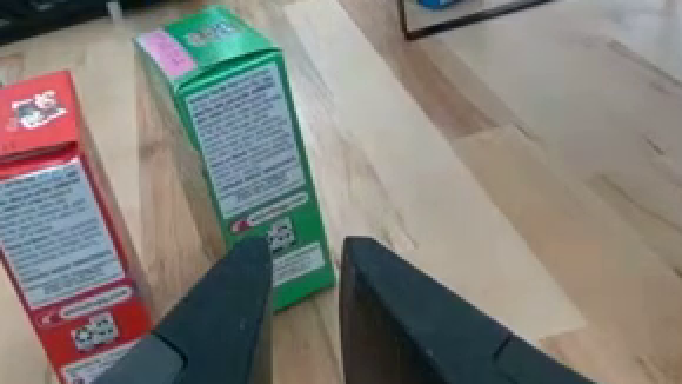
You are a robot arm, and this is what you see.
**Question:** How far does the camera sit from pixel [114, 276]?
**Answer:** Approximately 27.7 centimetres.

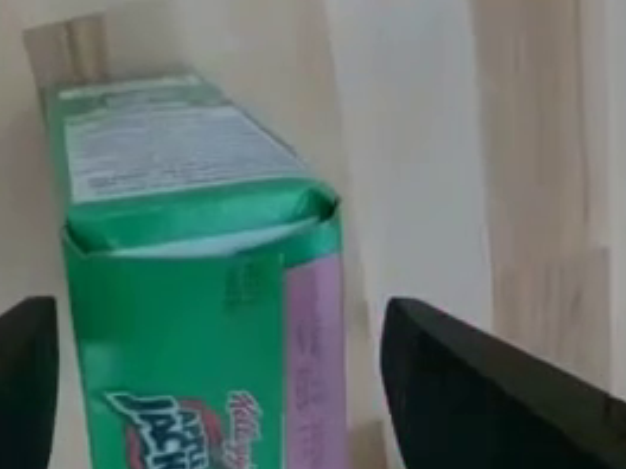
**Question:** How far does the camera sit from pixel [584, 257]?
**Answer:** Approximately 26.2 centimetres.

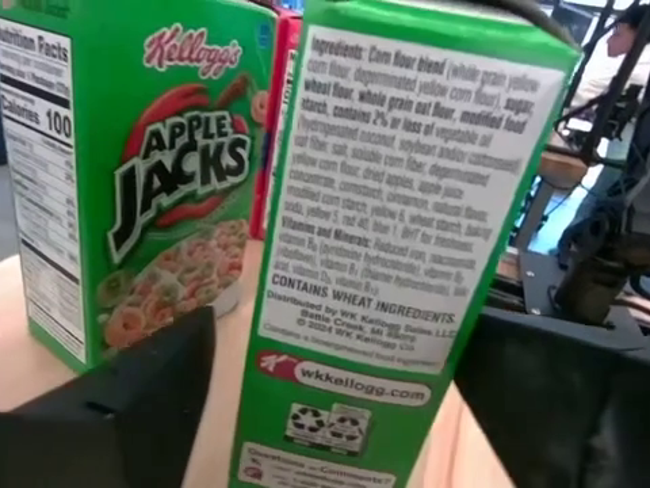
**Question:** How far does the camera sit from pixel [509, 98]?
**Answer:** Approximately 6.4 centimetres.

